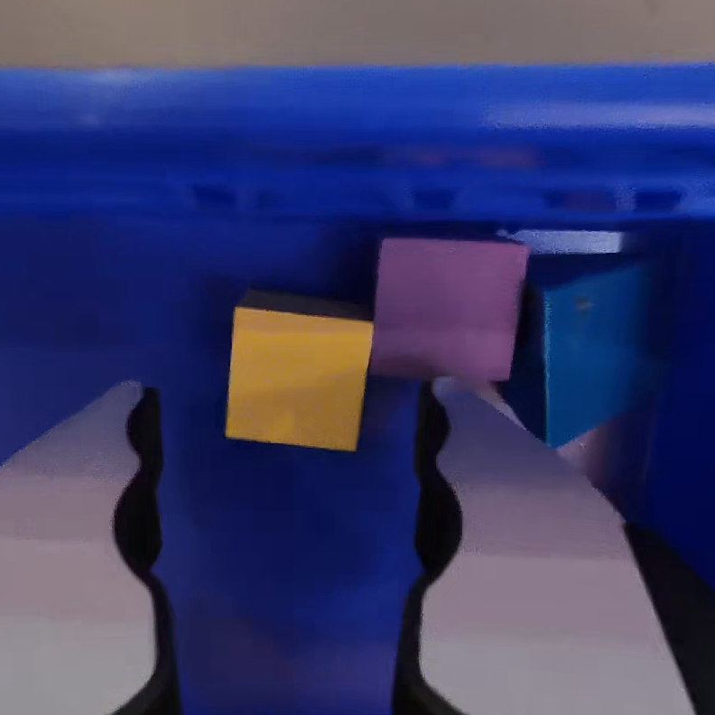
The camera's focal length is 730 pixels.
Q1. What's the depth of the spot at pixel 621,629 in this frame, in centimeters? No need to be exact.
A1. 8 centimeters.

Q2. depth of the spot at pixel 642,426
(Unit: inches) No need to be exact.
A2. That's 7 inches.

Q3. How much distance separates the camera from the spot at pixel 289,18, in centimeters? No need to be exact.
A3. Close to 15 centimeters.

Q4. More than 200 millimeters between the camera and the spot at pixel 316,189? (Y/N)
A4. N

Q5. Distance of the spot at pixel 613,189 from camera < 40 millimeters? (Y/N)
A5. N

